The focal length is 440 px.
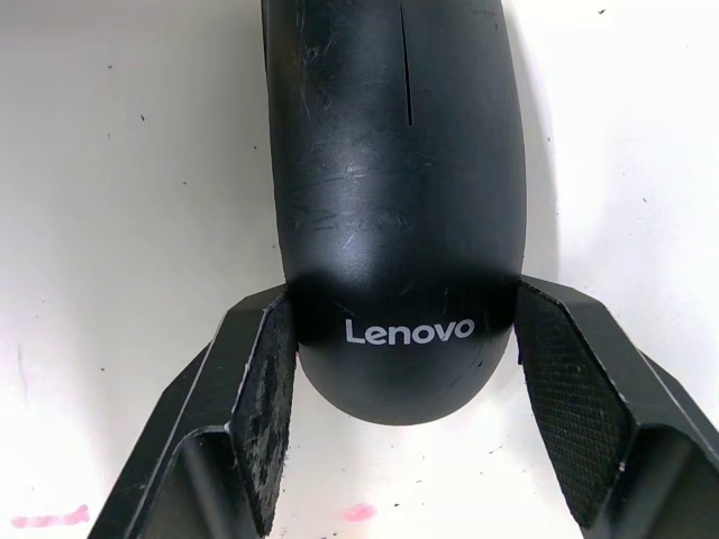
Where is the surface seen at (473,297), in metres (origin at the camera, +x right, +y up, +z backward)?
(0.022, -0.006, -0.084)

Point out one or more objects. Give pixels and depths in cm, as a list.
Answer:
- mouse cover [398,168]: 8.2 cm

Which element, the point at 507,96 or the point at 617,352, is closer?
the point at 617,352

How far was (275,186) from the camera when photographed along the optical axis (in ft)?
0.311

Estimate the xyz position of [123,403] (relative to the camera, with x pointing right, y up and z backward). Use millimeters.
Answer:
(-67, -39, -124)

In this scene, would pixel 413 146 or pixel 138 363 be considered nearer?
pixel 413 146

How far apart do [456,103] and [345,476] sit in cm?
10.9

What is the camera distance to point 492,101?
9.0 cm

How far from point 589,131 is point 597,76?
0.016 meters

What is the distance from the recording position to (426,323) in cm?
8.2

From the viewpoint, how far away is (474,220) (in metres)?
0.084

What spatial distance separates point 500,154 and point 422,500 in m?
0.106

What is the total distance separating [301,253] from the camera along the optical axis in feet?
0.289

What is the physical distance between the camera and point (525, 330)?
9.1 centimetres

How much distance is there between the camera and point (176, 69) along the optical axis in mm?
115

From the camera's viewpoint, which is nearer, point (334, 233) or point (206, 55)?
point (334, 233)

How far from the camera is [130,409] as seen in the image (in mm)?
124

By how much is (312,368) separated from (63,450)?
8.6 centimetres
